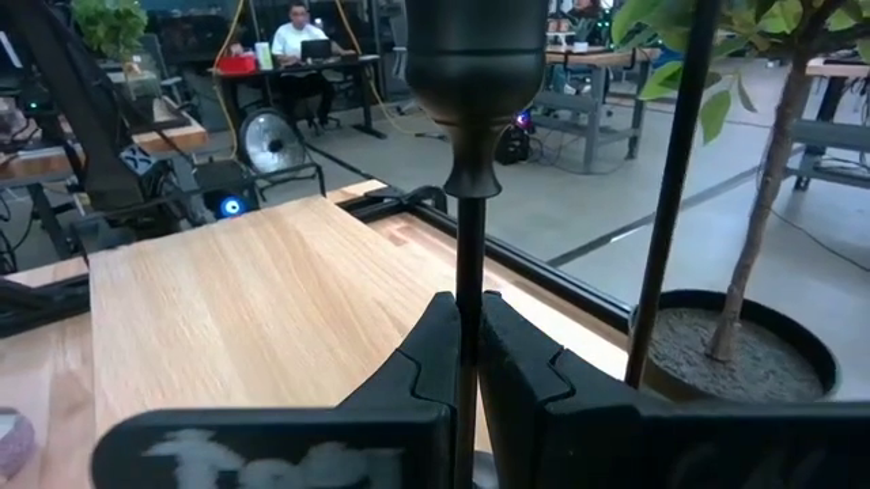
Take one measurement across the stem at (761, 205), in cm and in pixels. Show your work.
Actual size ≈ 19.0 cm
Endpoints: (717, 360), (805, 56)
Apparent size = √((805 - 717)² + (360 - 56)²) = 316 px
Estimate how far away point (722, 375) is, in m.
0.286
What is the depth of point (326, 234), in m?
0.360
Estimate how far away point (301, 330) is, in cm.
25.0
